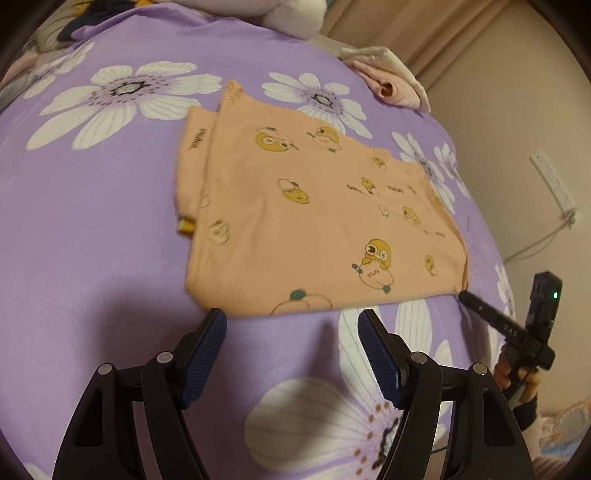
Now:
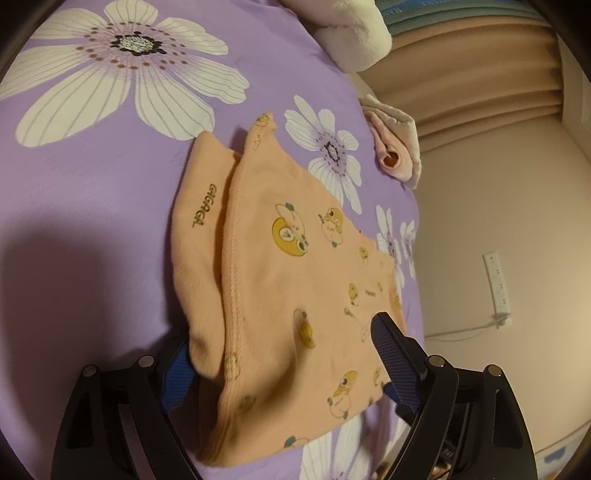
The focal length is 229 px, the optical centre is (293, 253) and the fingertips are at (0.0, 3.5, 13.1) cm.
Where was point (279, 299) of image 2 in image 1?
[261, 172]
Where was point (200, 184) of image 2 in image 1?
[192, 131]
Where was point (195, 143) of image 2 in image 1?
[186, 115]
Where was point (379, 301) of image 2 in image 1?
[411, 199]
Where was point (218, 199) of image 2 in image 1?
[208, 134]
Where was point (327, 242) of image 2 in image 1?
[322, 148]
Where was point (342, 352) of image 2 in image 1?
[357, 221]
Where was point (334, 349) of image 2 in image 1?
[344, 217]
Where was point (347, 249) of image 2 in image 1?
[353, 155]
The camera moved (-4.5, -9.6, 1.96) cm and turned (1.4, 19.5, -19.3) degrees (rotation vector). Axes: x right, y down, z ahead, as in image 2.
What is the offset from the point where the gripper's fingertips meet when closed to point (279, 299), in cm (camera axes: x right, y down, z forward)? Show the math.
Same point in image 1: (261, 172)
Lens distortion: small
Without the rotation = (261, 172) rotated by (-1.4, -19.5, 19.3) degrees = (208, 151)
Shift in y = 151 - 299 = -148 px
Pixels from centre = 151 - 253 = -102 px
Depth = (focal length · move down - pixels from centre · move ahead) / shift = (229 · (-9.6) - (-102) · 1.96) / (-148) = (-2198.4 - (-199.92)) / (-148) = -1998.48 / (-148) = 13.5 cm
Right of the camera = (x - centre x) · depth / focal length = (279 - 293) · 13.5 / 229 = -0.8 cm
Down from the camera = (y - centre y) · depth / focal length = (299 - 253) · 13.5 / 229 = 2.7 cm
Offset = (right, down, depth) - fingertips = (-0.8, 2.7, 13.5) - (0.0, 3.5, 13.1) = (-0.8, -0.8, 0.4) cm
If I closed now, would that point be between the fingertips? maybe
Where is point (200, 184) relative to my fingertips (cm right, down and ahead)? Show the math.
Same point in image 1: (192, 131)
Lens distortion: too large to triangulate
Depth by eye ≈ 11.4 cm
Right of the camera ≈ -5.1 cm
Down from the camera ≈ -3.8 cm
Offset = (right, down, depth) - fingertips = (-5.1, -3.8, 11.4) - (0.0, 3.5, 13.1) = (-5.1, -7.3, -1.7) cm
If I closed now, would that point be between the fingertips? no
